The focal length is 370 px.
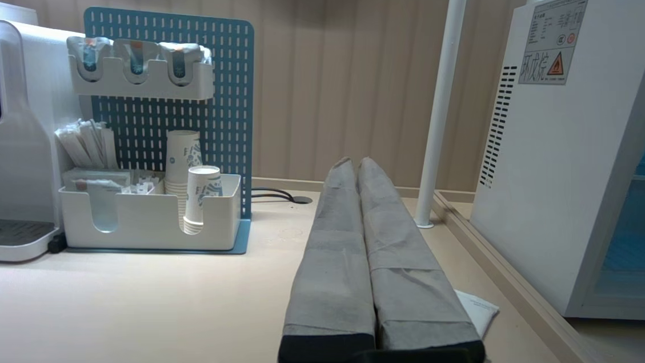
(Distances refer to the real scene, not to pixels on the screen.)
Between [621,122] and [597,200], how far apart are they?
9.9 cm

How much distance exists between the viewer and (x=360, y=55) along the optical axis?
3.086 ft

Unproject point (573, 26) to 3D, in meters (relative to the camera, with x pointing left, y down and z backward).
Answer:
(-0.358, -0.221, -0.539)

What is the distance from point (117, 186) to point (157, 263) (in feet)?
0.46

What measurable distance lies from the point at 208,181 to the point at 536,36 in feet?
1.95

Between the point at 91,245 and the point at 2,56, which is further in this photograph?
the point at 91,245

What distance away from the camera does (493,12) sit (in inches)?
36.09

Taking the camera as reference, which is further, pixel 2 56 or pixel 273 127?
pixel 273 127

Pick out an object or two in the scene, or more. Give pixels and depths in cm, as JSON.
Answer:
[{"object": "fridge", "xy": [557, 170], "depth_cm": 55.3}]

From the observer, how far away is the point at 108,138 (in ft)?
2.07

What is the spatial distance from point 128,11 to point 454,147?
2.636 feet

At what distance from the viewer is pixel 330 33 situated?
0.92 m

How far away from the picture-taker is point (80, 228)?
0.61m

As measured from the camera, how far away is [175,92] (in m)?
0.61

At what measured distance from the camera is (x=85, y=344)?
423 mm

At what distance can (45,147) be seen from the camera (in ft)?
1.97

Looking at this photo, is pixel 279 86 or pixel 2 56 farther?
pixel 279 86

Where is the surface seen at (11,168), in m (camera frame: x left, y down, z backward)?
(0.514, -0.020, -0.621)
